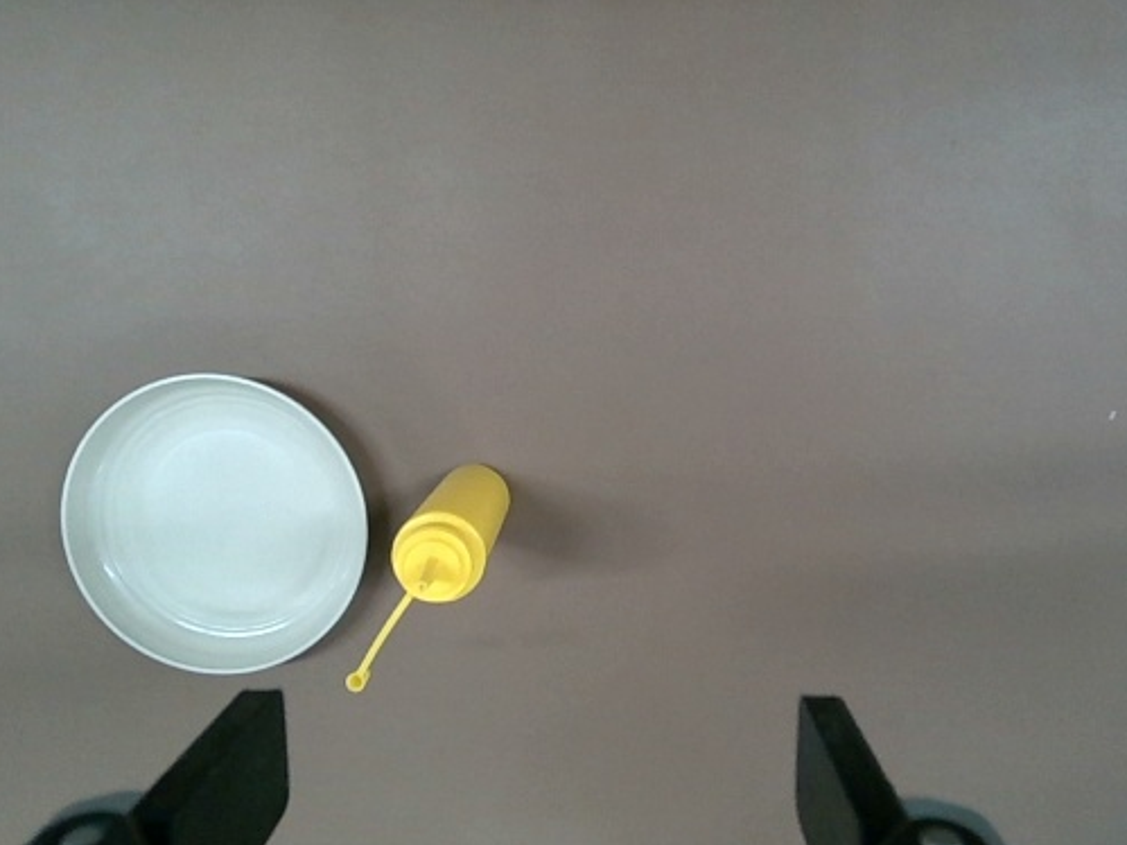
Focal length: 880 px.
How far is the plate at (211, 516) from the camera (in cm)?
57.1
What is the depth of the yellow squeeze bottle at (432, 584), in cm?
44.0
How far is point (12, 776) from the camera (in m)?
0.609
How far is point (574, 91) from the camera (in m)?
0.551
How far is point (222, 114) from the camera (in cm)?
55.4
